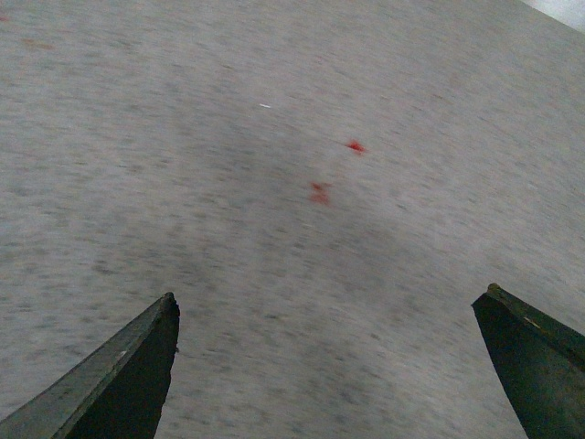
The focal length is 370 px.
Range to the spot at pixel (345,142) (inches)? The depth is 9.8 inches.
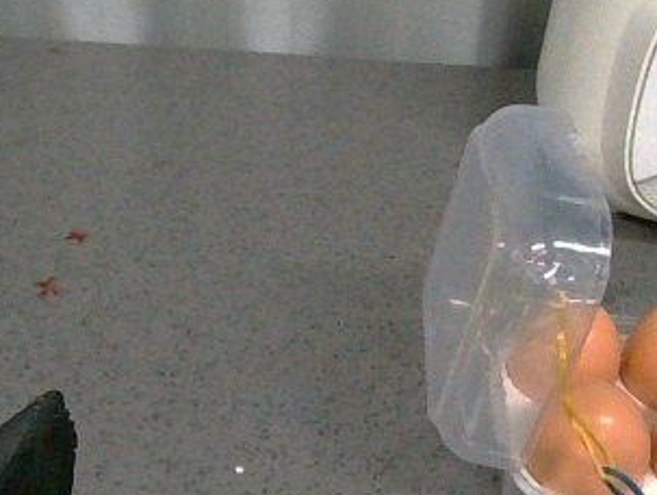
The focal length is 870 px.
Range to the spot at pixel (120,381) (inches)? The depth is 14.4 inches.
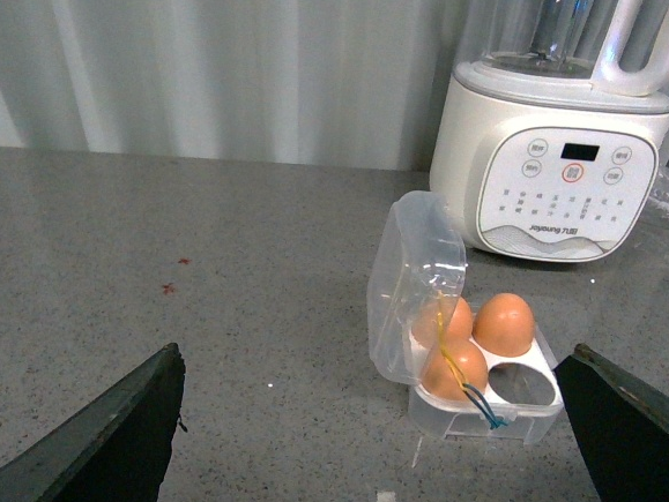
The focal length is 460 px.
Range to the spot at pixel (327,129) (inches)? The depth is 26.9 inches.
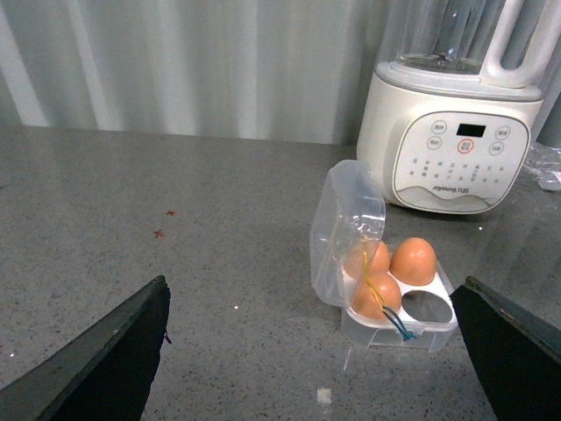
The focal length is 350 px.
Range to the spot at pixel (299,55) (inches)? The depth is 24.7 inches.
